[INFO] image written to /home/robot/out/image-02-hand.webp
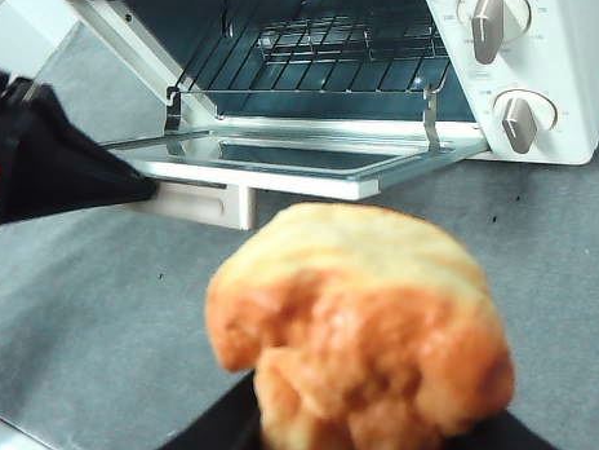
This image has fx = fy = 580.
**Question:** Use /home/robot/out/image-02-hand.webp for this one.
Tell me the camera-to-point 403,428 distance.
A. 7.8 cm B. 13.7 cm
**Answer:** A. 7.8 cm

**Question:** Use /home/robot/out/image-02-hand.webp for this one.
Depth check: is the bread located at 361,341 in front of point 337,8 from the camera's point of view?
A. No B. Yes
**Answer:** B. Yes

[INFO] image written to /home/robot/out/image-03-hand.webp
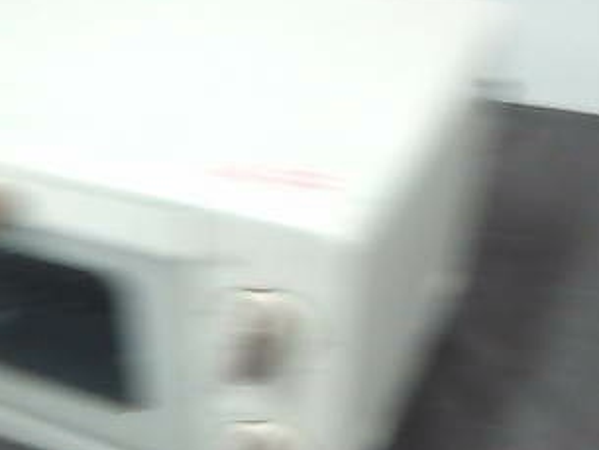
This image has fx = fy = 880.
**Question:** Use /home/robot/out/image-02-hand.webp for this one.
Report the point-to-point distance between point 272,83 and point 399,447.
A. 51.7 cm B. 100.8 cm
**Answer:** A. 51.7 cm

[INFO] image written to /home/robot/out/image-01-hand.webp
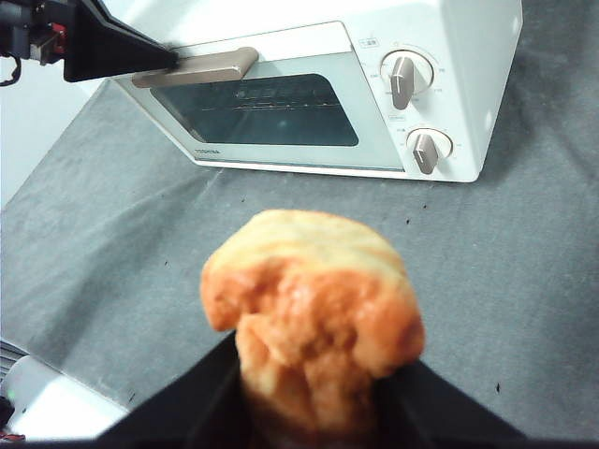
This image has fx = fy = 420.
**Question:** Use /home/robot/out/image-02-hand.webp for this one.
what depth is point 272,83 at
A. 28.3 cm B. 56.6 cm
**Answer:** B. 56.6 cm

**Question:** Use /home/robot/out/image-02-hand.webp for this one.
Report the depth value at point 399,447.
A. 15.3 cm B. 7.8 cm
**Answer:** B. 7.8 cm

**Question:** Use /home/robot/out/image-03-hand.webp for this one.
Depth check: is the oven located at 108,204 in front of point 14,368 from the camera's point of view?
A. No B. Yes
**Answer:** B. Yes

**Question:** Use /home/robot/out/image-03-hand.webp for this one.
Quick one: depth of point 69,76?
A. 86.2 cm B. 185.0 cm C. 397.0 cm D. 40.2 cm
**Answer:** D. 40.2 cm

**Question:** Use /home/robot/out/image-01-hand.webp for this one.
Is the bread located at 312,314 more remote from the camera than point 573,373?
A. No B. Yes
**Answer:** A. No

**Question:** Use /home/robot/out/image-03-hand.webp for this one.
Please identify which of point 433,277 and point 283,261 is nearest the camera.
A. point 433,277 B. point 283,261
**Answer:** B. point 283,261

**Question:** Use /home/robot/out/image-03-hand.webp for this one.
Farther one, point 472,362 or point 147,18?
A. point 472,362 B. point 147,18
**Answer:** A. point 472,362

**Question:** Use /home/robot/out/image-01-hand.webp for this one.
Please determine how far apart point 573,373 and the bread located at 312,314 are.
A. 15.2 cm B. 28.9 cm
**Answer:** B. 28.9 cm

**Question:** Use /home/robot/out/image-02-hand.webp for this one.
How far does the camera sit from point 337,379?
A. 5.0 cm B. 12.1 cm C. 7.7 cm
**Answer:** C. 7.7 cm

